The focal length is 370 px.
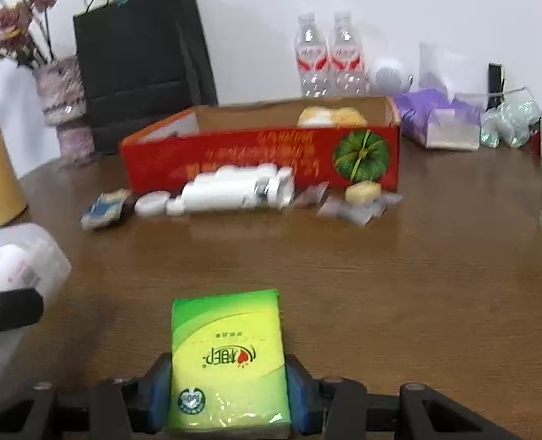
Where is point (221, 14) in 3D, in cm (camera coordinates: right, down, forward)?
(-8.6, -41.8, 67.3)

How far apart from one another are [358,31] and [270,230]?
0.518m

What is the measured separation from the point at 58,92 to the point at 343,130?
632 mm

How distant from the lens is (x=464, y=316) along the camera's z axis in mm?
204

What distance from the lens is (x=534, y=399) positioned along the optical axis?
14.1cm

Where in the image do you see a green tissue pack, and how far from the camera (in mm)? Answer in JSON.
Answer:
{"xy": [227, 359], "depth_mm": 119}

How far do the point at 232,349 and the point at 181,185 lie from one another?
327 millimetres

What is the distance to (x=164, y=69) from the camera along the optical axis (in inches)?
24.72

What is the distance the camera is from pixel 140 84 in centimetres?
65.0

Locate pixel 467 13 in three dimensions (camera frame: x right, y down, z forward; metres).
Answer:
(0.384, -0.410, 0.573)

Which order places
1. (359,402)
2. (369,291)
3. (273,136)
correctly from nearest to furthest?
(359,402) < (369,291) < (273,136)

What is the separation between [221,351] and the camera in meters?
0.121

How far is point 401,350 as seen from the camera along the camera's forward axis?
188 millimetres

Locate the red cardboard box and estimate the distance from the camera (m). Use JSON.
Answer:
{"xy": [257, 158], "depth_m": 0.393}

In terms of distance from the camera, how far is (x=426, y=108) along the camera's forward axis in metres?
0.499

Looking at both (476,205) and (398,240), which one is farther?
(476,205)

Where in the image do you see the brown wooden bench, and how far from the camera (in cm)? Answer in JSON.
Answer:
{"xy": [403, 289], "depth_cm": 23.4}

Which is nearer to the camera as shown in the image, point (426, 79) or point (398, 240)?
point (398, 240)

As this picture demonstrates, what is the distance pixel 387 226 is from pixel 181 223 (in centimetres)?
19.5

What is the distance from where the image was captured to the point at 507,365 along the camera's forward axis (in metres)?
0.165
